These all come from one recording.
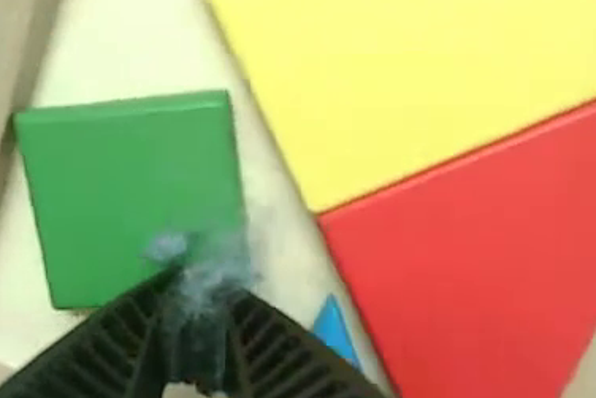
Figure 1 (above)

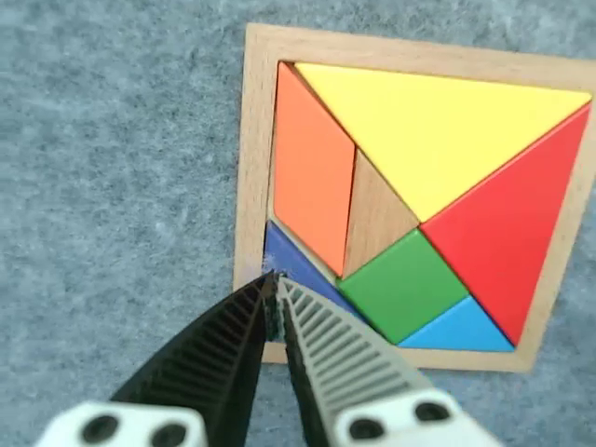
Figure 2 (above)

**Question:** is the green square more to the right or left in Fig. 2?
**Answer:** Right.

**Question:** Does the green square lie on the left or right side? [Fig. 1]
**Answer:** Left.

